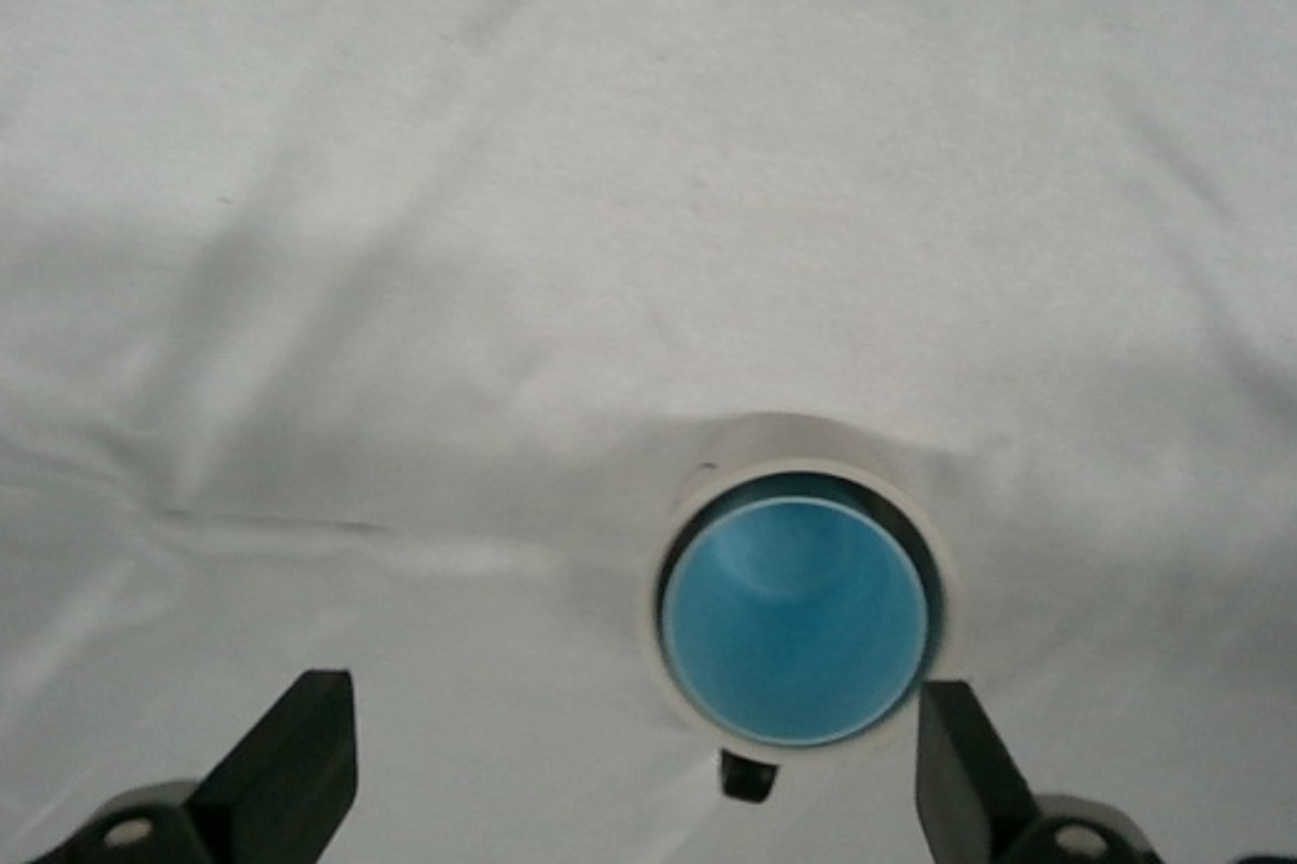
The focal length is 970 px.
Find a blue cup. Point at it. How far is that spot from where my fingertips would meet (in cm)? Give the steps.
Where the fingertips would meet: pixel (639, 724), depth ≈ 16.4 cm
Blue cup: pixel (817, 571), depth ≈ 35.8 cm
Forward = object depth − fingertip depth = 35.8 − 16.4 = 19.4 cm
Right of the fingertips ≈ 5.4 cm
Down from the fingertips ≈ 1.6 cm
Distance = √(forward² + right² + down²) = √(19.4² + 5.4² + 1.6²) = 20.2 cm
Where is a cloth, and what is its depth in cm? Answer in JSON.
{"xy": [407, 135], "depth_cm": 35.3}
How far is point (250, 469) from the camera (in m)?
0.373
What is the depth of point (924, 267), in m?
0.350
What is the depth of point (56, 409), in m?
0.374
